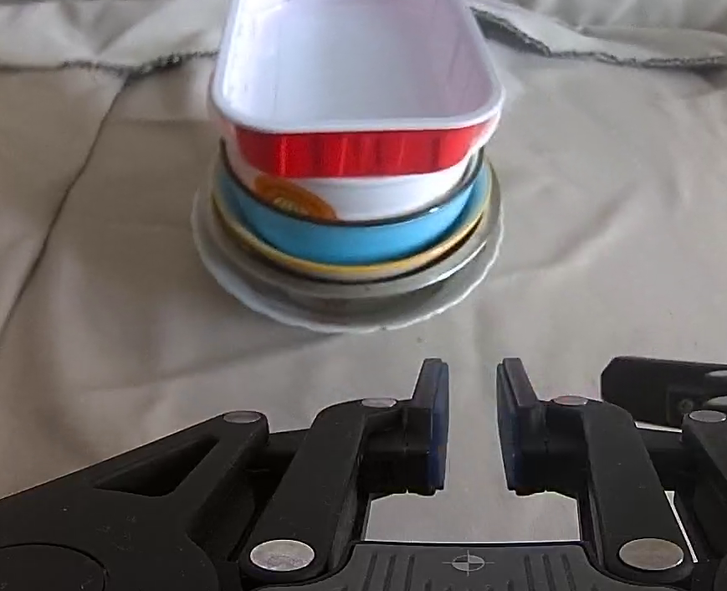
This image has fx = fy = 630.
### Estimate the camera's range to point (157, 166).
About 45.9 cm

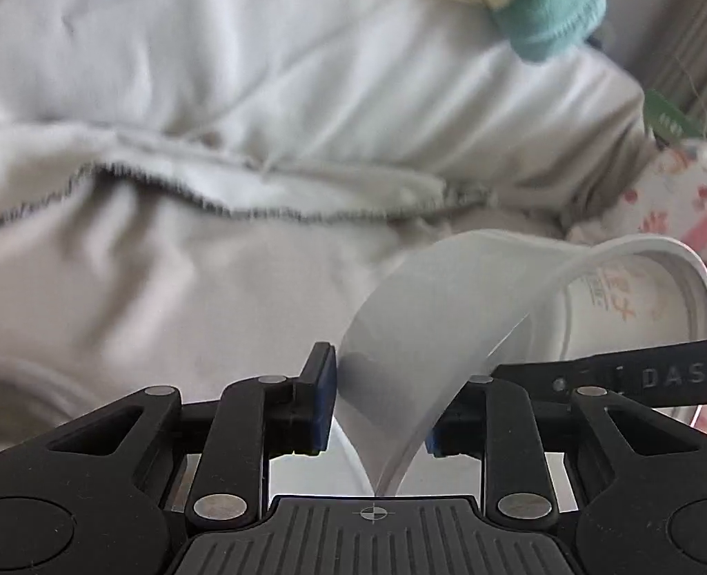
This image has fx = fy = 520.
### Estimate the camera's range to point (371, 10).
About 49.3 cm

